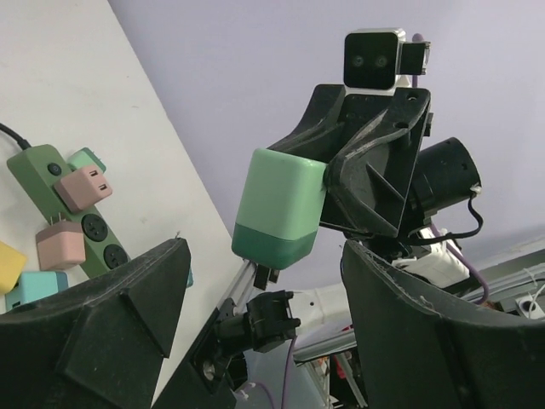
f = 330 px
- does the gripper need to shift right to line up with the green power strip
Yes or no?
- no
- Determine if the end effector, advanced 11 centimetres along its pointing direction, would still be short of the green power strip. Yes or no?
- yes
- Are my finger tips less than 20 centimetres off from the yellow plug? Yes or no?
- no
